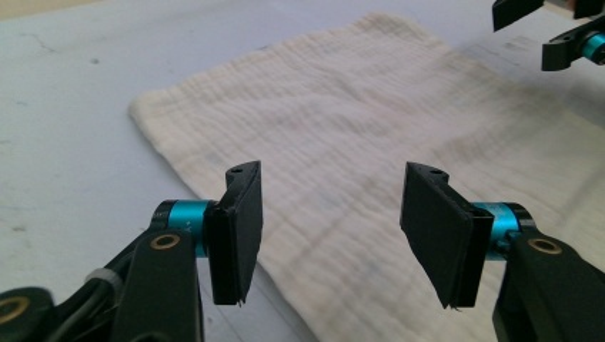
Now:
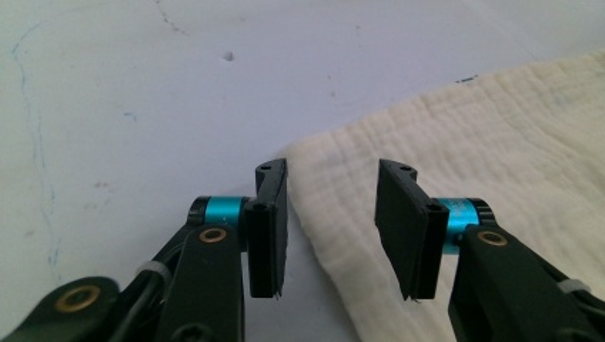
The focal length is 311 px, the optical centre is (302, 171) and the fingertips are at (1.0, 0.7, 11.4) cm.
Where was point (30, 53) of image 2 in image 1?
out of view
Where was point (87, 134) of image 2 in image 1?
out of view
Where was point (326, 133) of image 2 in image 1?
[161, 88]
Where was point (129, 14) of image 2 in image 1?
[11, 46]
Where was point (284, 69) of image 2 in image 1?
[135, 61]
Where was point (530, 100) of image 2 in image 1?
[306, 53]
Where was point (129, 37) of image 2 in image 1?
[13, 60]
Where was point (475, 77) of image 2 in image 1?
[269, 45]
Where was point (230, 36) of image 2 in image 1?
[95, 49]
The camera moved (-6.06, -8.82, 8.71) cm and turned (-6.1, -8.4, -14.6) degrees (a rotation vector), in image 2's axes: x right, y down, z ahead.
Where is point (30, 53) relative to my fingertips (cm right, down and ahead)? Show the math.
Same point in image 1: out of view, so can't triangulate
Depth ≈ 14.7 cm
Right of the camera = (x - centre x) * depth / focal length = (30 - 302) * 14.7 / 311 = -12.9 cm
Down from the camera = (y - centre y) * depth / focal length = (53 - 171) * 14.7 / 311 = -5.6 cm
From the fingertips = (right, down, depth) - fingertips = (-12.9, -5.6, 14.7) - (1.0, 0.7, 11.4) = (-13.9, -6.3, 3.3) cm
Between the fingers? no
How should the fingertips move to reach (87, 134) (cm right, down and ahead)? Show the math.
Same point in image 1: out of view, so can't triangulate
Depth ≈ 12.9 cm
Right of the camera = (x - centre x) * depth / focal length = (87 - 302) * 12.9 / 311 = -8.9 cm
Down from the camera = (y - centre y) * depth / focal length = (134 - 171) * 12.9 / 311 = -1.5 cm
From the fingertips = (right, down, depth) - fingertips = (-8.9, -1.5, 12.9) - (1.0, 0.7, 11.4) = (-9.9, -2.2, 1.5) cm
Between the fingers? no
